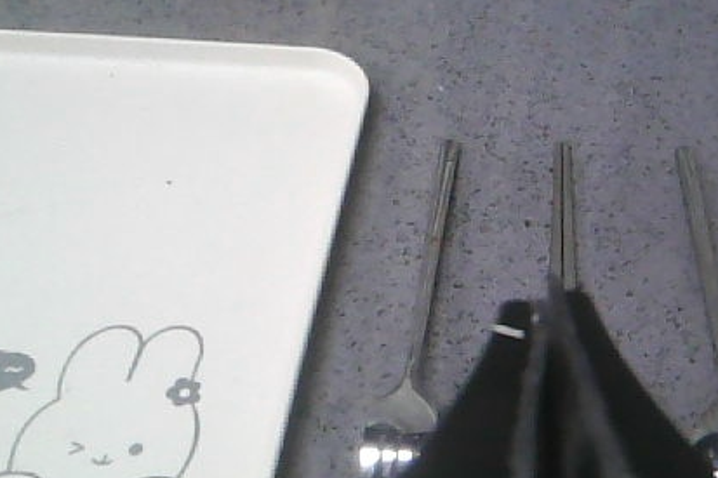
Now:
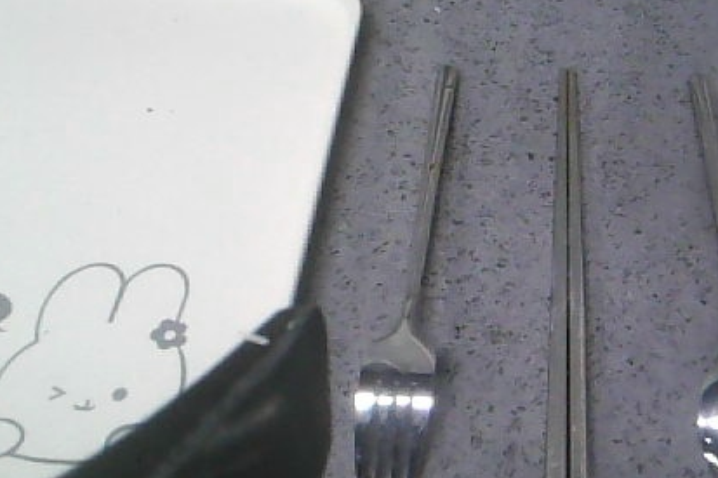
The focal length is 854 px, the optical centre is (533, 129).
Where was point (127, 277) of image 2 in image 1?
[145, 338]
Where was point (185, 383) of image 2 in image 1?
[199, 438]
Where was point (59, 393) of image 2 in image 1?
[79, 448]
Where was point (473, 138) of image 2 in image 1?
[473, 207]
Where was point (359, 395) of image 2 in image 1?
[363, 450]
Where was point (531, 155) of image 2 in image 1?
[527, 222]
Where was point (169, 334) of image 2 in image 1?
[184, 392]
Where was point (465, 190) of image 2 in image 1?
[465, 255]
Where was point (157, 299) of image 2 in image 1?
[173, 359]
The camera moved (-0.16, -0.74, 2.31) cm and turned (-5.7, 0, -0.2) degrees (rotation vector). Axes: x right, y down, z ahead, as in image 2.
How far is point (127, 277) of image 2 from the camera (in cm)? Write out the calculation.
Same point in image 1: (145, 338)
Lens distortion: small
Without the rotation = (145, 338) rotated by (5.7, 0, 0.2) degrees = (152, 248)
Parallax in y = 248 - 277 = -29 px
Pixels from centre = 248 - 129 = 119 px
Depth = (focal length * move down - pixels from centre * move ahead) / parallax = (854 * (-0.74) - 119 * 2.31) / (-29) = (-631.96 - 274.89) / (-29) = -906.85 / (-29) = 31.3 cm
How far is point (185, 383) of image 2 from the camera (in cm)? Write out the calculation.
Same point in image 1: (199, 438)
Lens distortion: small
Without the rotation = (199, 438) rotated by (5.7, 0, 0.2) degrees = (208, 344)
Parallax in y = 344 - 383 = -39 px
Pixels from centre = 344 - 129 = 215 px
Depth = (focal length * move down - pixels from centre * move ahead) / parallax = (854 * (-0.74) - 215 * 2.31) / (-39) = (-631.96 - 496.65) / (-39) = -1128.61 / (-39) = 28.9 cm
